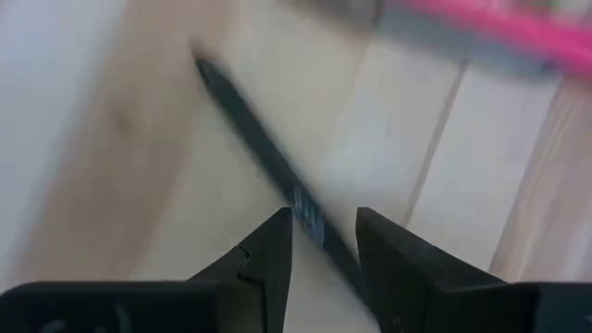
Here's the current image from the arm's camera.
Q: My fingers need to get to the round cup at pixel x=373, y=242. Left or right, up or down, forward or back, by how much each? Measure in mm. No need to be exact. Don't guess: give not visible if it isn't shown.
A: not visible
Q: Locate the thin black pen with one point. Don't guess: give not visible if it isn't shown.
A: x=269, y=156
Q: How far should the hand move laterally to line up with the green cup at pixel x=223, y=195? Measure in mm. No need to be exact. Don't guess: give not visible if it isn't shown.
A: not visible
